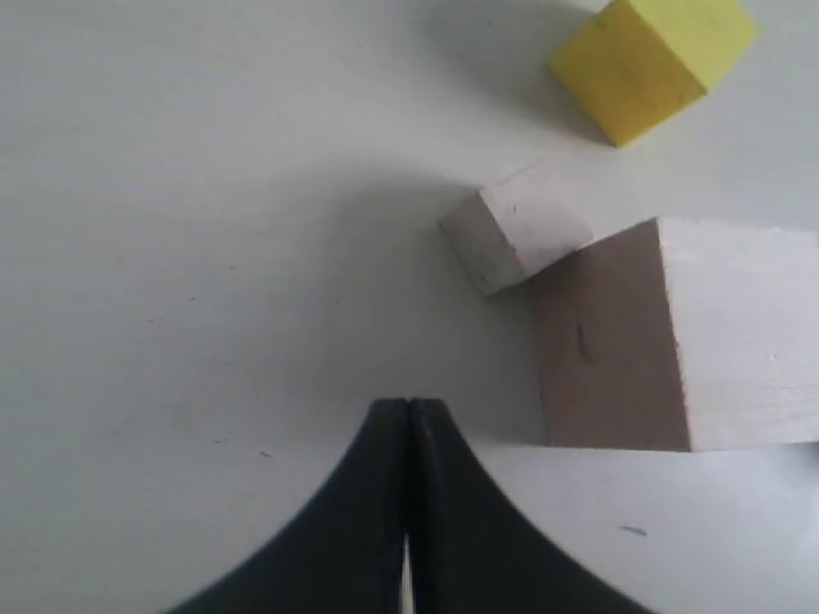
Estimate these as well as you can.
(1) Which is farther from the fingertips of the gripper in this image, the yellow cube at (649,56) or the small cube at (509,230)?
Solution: the yellow cube
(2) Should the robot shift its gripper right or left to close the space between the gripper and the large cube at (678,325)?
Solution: right
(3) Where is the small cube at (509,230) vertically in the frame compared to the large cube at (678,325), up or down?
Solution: up
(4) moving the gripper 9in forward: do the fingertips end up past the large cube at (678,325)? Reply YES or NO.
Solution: YES
